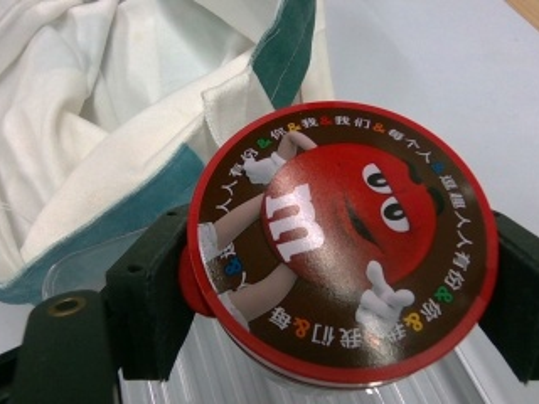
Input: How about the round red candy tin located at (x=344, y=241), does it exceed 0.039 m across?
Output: yes
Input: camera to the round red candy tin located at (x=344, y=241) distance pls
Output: about 77 mm
